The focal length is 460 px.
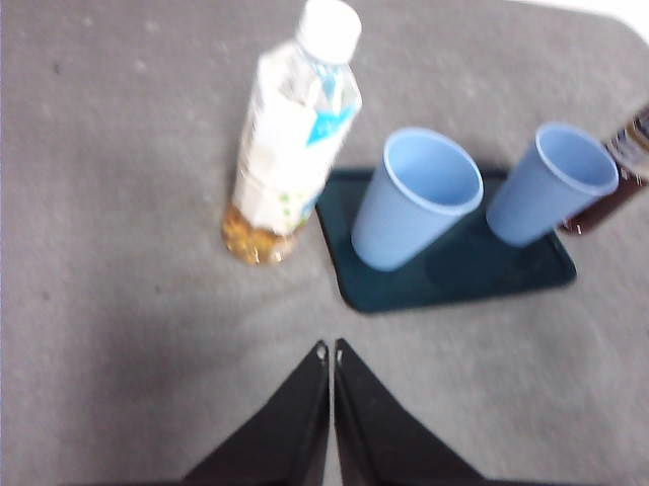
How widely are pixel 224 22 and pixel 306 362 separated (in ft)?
1.763

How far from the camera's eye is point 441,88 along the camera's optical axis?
61.3 centimetres

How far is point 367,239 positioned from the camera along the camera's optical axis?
0.390 metres

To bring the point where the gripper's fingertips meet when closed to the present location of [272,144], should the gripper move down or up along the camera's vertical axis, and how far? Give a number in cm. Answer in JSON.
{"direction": "up", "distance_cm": 8.8}

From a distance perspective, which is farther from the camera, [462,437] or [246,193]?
[462,437]

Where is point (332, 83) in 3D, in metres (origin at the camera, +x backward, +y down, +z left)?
(-0.254, -0.089, 0.000)

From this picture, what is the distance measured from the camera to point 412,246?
37.8 centimetres

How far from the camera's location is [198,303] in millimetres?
353

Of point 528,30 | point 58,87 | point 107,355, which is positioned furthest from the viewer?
point 528,30

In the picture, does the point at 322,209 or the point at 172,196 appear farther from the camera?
the point at 322,209

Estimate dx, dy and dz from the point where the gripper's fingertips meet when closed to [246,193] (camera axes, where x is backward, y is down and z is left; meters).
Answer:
(-0.195, -0.064, 0.060)

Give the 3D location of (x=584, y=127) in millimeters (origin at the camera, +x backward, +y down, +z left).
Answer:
(-671, -170, -365)

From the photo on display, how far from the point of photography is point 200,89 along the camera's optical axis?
1.552ft

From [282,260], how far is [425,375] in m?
0.152

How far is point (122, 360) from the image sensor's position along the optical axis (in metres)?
0.315

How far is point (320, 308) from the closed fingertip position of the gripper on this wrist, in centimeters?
26.0

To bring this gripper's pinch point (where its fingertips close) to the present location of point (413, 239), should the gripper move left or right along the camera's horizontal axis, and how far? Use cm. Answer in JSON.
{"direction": "right", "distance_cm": 6.3}

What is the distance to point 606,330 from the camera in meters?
0.465

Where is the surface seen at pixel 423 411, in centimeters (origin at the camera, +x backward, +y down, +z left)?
(-35.9, 13.1, -7.1)

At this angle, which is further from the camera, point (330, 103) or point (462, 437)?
point (462, 437)

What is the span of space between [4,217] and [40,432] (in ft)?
0.533

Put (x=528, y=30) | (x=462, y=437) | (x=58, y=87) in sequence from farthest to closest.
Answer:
(x=528, y=30) → (x=58, y=87) → (x=462, y=437)

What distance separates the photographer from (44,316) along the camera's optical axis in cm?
31.6

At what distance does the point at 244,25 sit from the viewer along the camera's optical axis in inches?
21.78

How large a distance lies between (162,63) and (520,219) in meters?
0.395

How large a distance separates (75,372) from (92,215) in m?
0.125

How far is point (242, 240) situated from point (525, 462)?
0.281 metres
